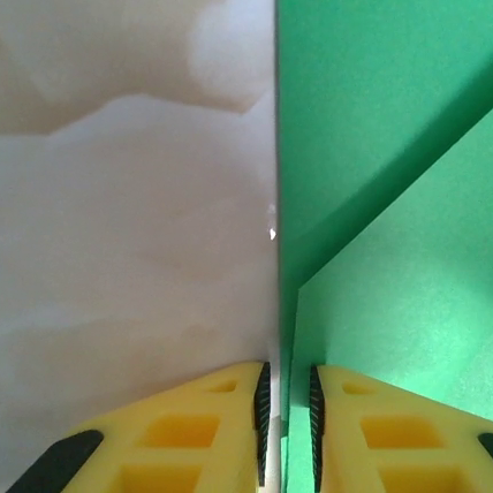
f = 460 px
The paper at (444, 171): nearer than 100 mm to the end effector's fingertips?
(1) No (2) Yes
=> 2
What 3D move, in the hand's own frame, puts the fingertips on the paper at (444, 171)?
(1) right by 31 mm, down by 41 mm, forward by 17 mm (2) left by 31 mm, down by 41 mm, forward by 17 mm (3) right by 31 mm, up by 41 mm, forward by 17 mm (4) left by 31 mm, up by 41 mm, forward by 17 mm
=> 3
